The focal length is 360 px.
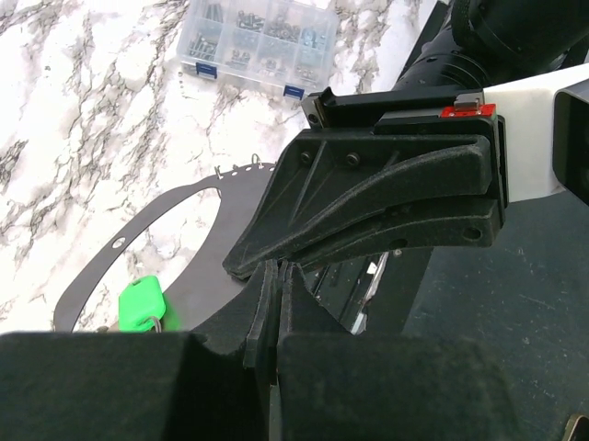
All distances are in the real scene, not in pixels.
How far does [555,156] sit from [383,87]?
45.0cm

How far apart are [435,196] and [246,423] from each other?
4.73 inches

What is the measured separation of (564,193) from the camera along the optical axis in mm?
563

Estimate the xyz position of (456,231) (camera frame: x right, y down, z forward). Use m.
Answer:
(0.072, 0.003, 0.161)

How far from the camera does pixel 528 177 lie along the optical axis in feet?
0.508

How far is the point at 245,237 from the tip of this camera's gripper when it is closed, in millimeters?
36

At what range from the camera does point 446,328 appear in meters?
0.481

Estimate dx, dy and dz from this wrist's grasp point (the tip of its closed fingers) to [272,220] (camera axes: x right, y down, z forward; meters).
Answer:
(-0.005, -0.021, 0.029)

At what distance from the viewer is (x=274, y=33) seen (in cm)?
52.3

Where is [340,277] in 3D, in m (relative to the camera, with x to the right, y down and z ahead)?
(0.056, 0.068, 0.475)

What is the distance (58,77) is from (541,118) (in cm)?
54.6

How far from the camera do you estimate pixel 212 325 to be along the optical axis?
0.081m

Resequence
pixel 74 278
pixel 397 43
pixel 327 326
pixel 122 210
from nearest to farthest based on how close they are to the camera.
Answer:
pixel 327 326 → pixel 74 278 → pixel 122 210 → pixel 397 43

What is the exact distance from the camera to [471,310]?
493mm

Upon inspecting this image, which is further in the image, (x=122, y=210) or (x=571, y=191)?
(x=122, y=210)

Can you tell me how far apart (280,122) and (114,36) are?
10.14 inches

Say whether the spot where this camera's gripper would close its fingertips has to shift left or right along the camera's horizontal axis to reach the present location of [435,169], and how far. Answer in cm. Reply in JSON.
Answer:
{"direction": "right", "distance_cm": 6.1}

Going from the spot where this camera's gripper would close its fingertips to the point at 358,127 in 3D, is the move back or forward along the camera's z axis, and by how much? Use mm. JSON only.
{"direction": "forward", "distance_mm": 38}

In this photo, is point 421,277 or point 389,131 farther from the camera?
point 421,277

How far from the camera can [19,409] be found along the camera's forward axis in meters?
0.030

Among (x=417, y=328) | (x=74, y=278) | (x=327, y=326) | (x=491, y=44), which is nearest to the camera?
(x=327, y=326)

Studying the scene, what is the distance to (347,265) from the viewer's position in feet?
1.575

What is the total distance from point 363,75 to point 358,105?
41.6 cm

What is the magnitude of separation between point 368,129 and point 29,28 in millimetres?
540

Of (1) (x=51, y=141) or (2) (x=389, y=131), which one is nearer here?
(2) (x=389, y=131)

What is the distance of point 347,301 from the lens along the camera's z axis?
469mm

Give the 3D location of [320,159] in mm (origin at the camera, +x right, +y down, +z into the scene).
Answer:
(11, -33, 179)
